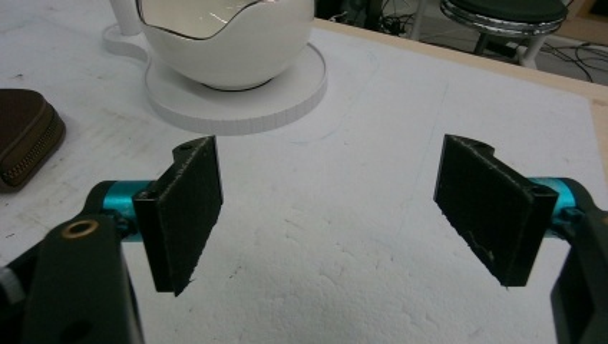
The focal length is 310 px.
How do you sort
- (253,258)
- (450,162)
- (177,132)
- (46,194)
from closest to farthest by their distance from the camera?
(450,162) → (253,258) → (46,194) → (177,132)

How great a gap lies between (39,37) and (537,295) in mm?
508

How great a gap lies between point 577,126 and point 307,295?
0.275 meters

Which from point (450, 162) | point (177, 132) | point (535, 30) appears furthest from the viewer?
point (535, 30)

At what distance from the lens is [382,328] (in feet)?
0.486

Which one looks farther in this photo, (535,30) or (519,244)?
(535,30)

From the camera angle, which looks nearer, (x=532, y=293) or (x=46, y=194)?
(x=532, y=293)

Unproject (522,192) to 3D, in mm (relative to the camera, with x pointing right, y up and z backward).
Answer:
(53, -5, -74)

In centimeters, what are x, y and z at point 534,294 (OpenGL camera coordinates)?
(12.1, -6.3, -16.1)

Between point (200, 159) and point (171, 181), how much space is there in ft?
0.061

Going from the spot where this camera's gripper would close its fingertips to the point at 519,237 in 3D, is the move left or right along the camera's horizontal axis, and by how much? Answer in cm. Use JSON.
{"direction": "right", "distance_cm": 4.4}

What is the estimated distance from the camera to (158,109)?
0.831 feet

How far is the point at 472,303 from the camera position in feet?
0.516

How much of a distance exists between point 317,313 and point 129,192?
4.27 inches

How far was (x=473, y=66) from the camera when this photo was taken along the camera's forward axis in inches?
13.27

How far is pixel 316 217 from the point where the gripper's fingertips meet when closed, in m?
0.082

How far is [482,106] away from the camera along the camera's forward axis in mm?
279

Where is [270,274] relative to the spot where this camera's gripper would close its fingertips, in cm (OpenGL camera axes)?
(-2.6, -4.6, -5.4)

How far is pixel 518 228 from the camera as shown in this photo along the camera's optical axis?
75 mm

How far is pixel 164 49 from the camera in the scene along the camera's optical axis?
8.71 inches

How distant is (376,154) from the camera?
0.233 metres

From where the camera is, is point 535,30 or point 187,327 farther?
point 535,30

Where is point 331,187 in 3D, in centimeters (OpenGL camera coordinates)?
(2.0, -0.9, -20.9)

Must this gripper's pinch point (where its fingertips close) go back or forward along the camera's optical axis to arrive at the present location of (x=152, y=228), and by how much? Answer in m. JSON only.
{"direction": "back", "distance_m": 0.037}

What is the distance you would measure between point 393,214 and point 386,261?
0.034 m

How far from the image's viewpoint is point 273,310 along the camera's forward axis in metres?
0.153

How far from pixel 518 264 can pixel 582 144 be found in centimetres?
24.5
